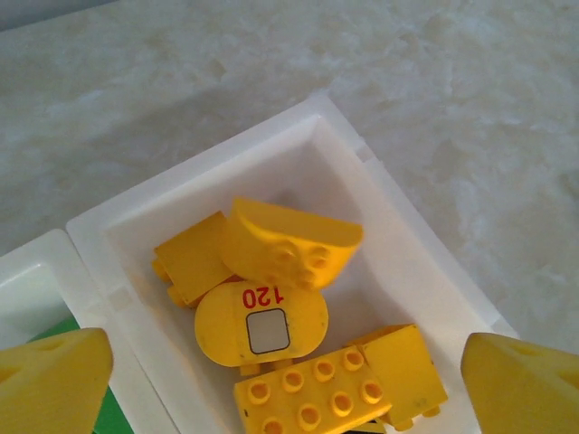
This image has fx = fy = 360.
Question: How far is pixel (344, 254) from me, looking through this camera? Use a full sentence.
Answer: From the viewpoint of this photo, pixel (344, 254) is 15.7 centimeters away.

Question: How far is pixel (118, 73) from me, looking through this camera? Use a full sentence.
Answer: From the viewpoint of this photo, pixel (118, 73) is 23.8 centimeters away.

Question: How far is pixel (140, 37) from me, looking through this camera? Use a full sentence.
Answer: From the viewpoint of this photo, pixel (140, 37) is 25.0 centimeters away.

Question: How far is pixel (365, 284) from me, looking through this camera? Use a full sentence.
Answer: From the viewpoint of this photo, pixel (365, 284) is 21.1 centimeters away.

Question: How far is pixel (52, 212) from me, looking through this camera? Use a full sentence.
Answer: From the viewpoint of this photo, pixel (52, 212) is 20.4 centimeters away.

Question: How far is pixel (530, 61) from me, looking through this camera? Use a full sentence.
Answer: From the viewpoint of this photo, pixel (530, 61) is 29.9 centimeters away.

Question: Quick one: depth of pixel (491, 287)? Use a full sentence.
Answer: Pixel (491, 287) lies at roughly 22.9 centimeters from the camera.

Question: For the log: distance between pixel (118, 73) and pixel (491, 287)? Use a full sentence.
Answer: From pixel (118, 73) to pixel (491, 287) it is 28.5 centimeters.

